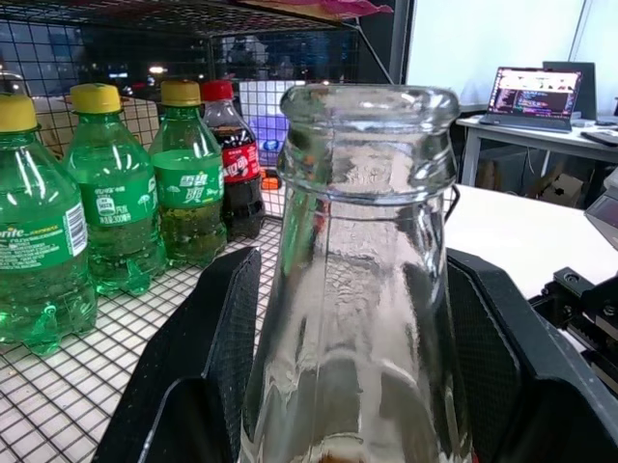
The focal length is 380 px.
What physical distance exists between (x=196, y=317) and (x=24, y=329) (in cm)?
24.1

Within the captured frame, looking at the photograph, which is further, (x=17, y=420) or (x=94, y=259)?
(x=94, y=259)

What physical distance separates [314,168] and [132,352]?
24.0 cm

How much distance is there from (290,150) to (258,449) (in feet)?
0.204

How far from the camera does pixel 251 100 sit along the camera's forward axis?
0.670 meters

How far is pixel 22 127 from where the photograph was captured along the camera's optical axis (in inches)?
8.27

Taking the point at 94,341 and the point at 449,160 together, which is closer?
the point at 449,160

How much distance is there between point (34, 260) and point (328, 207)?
22.4 cm

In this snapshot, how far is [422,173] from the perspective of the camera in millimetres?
73

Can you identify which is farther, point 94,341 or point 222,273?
point 94,341

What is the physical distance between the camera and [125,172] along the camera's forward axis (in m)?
0.277

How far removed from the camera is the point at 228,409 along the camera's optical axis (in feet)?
0.235

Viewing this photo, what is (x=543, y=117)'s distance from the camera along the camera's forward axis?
1359mm

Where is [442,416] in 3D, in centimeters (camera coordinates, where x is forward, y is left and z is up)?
(7.3, -2.6, -3.5)

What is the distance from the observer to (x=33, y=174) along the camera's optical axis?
0.720ft

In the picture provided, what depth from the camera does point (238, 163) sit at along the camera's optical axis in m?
0.375

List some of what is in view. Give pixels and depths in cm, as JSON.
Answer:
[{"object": "lit laptop", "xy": [538, 95], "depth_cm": 135.7}]

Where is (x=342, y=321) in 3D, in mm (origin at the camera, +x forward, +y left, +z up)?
(75, -7, -18)
